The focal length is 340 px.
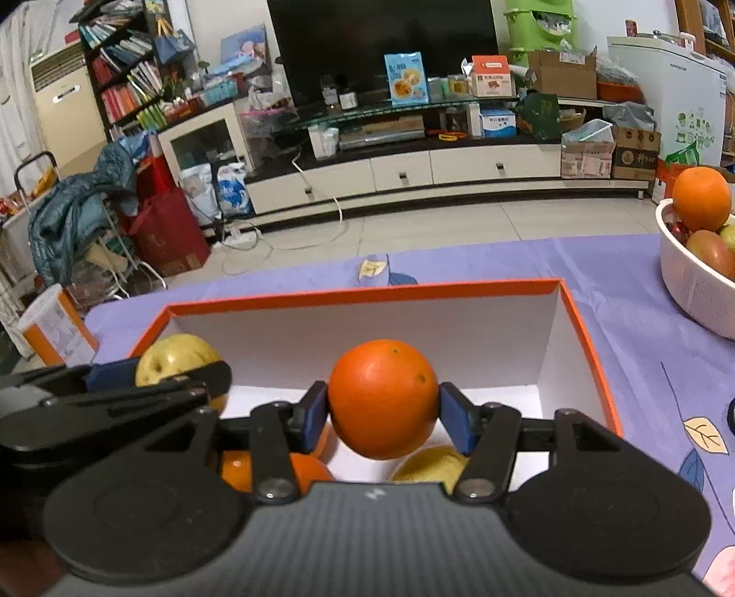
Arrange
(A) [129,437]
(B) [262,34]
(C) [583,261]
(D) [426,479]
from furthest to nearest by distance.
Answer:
(B) [262,34] → (C) [583,261] → (D) [426,479] → (A) [129,437]

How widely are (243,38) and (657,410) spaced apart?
89.91 inches

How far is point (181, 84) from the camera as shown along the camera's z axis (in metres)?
1.336

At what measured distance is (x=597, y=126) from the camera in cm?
110.5

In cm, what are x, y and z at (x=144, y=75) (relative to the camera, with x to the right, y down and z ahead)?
(-133.6, -131.1, 126.2)

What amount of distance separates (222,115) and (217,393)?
1580 mm

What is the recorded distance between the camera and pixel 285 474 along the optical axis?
0.059 m

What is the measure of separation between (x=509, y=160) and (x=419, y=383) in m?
1.380

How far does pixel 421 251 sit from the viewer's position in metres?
0.419

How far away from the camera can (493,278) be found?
356mm

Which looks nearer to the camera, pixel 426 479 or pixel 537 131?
pixel 426 479

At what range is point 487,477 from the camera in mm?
59

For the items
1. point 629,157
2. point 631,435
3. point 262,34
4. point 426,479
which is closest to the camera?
point 426,479

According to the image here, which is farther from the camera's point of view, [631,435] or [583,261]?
[583,261]

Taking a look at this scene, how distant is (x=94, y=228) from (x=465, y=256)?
4.170ft

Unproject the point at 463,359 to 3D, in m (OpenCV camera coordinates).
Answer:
(0.058, 0.037, 0.230)

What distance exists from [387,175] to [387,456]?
4.407 feet

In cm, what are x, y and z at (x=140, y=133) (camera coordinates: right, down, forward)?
(-134.0, -96.3, 138.8)

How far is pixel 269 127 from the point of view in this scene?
1365 mm

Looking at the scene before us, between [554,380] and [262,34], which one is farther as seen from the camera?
[262,34]

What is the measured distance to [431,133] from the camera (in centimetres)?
132.0

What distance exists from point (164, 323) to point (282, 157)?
149.5 centimetres

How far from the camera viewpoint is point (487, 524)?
0.045 metres
